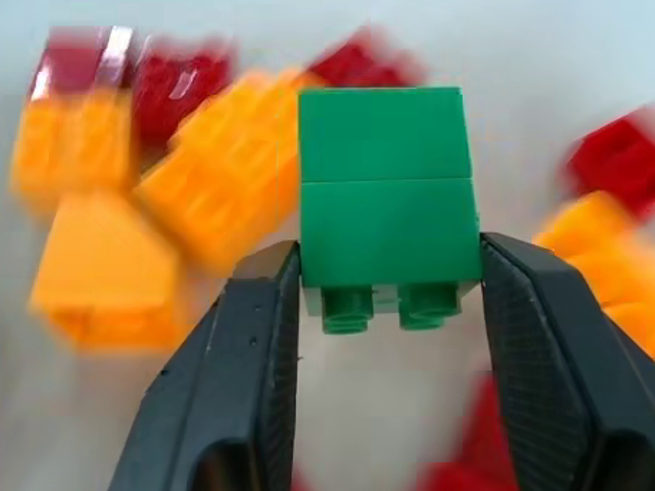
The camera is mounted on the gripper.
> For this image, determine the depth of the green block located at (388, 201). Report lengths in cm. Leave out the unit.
9.8
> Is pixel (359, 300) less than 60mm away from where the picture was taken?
No
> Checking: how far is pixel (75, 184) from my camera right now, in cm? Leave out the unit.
15.7
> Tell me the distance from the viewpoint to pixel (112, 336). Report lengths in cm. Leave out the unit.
14.6
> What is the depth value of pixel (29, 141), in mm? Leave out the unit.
161
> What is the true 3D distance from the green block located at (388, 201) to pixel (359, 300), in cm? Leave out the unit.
1.8
